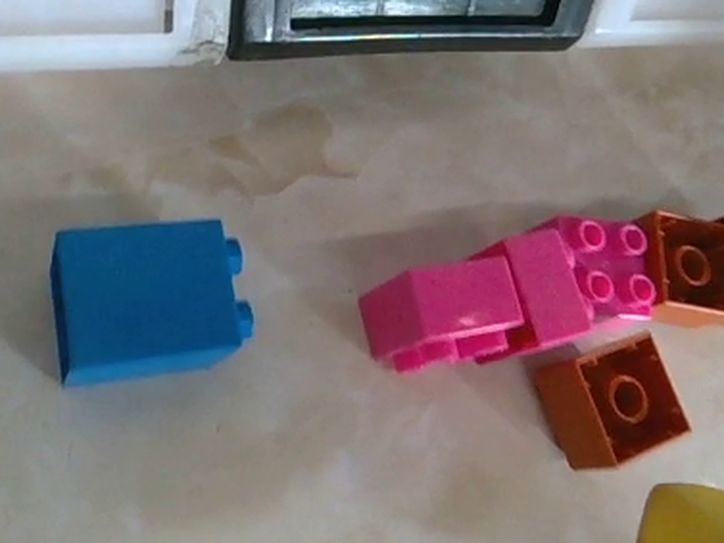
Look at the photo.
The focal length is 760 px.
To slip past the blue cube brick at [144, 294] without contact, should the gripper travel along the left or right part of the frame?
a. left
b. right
b
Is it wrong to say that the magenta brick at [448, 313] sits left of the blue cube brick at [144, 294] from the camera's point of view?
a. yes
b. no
a
